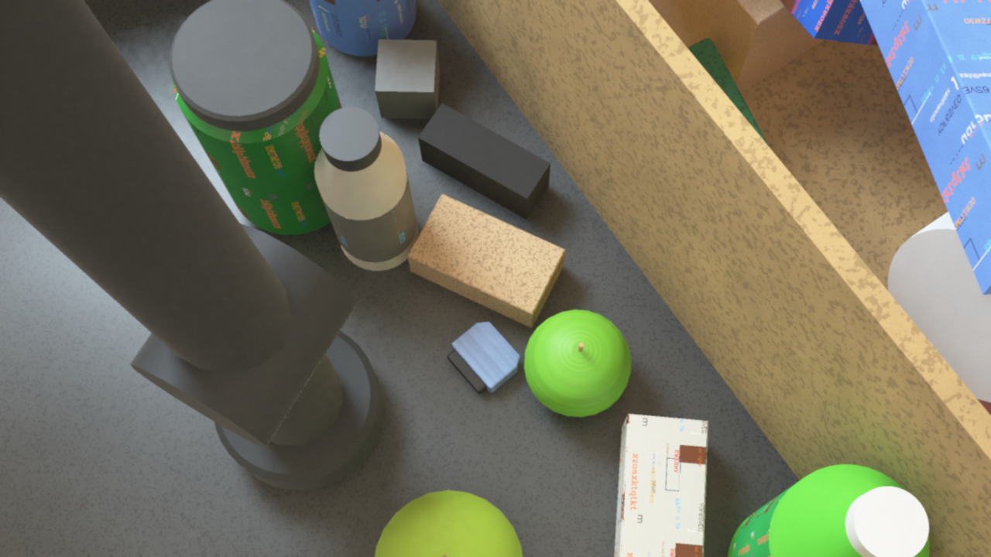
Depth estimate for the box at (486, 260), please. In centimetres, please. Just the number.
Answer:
67.6
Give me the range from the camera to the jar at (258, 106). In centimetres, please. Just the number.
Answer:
57.2
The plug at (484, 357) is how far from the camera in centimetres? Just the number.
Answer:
67.5
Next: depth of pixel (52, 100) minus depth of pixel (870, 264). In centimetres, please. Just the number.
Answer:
-40.2
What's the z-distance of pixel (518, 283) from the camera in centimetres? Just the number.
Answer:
67.1
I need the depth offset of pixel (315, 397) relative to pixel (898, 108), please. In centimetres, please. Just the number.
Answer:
-15.3
